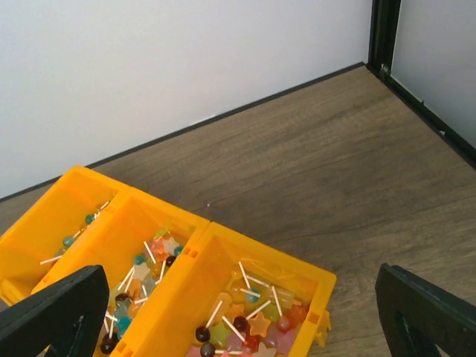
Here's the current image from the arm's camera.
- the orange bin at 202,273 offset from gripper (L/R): 3.4 cm to the left
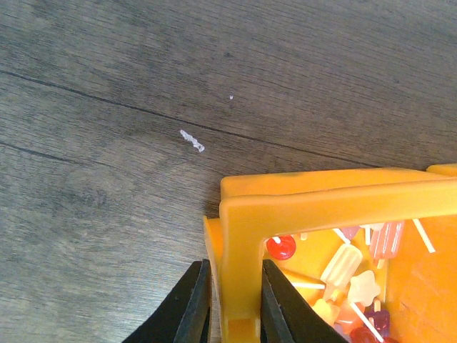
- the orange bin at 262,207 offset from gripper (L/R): 0.7 cm to the right
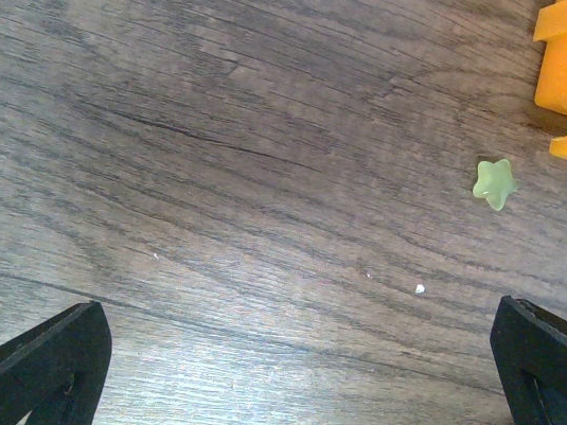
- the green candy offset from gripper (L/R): 8.2 cm to the right
